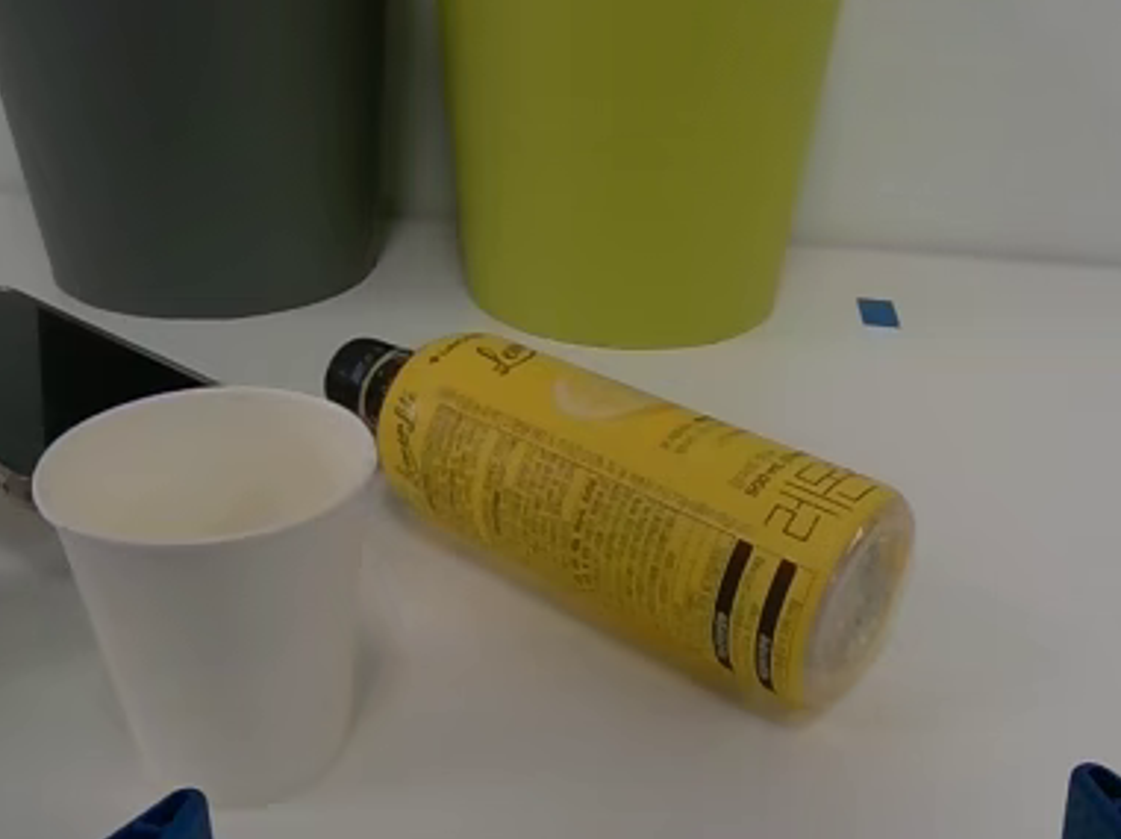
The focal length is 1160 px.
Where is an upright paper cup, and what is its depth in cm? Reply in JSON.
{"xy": [213, 578], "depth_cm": 23.4}
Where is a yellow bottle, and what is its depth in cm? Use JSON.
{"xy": [631, 519], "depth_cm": 31.2}
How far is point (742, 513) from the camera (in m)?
0.30
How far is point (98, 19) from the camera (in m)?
0.45
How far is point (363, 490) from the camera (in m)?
0.26
